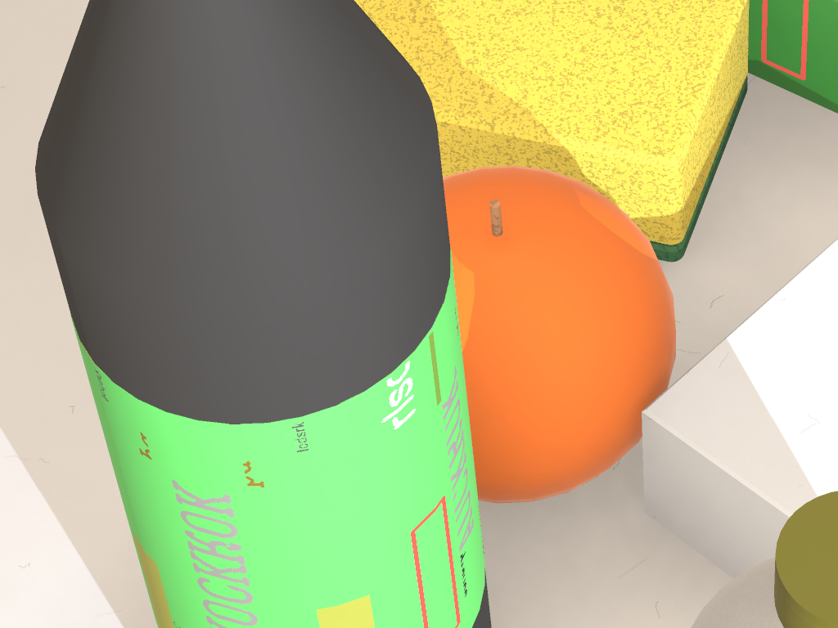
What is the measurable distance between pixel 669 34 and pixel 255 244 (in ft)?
0.875

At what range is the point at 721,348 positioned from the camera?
0.669 m

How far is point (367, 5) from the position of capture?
0.757 m

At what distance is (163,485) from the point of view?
0.559 metres

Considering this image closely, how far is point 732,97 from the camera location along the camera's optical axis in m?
0.760

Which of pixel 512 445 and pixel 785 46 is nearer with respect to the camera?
pixel 512 445

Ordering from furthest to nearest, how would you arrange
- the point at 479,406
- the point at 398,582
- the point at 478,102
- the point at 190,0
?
1. the point at 478,102
2. the point at 479,406
3. the point at 398,582
4. the point at 190,0

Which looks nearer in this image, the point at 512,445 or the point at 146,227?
the point at 146,227

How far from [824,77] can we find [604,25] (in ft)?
0.214

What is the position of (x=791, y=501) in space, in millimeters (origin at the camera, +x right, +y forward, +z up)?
(85, 640, -43)

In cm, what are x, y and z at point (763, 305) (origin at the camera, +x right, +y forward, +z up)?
(8.3, 67.7, 0.2)

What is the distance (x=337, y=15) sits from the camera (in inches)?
19.62

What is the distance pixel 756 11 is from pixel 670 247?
73 millimetres

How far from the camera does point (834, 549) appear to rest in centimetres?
50.7

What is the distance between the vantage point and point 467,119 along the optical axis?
2.389ft

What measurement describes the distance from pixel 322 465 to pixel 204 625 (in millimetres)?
69

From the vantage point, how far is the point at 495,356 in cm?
64.4
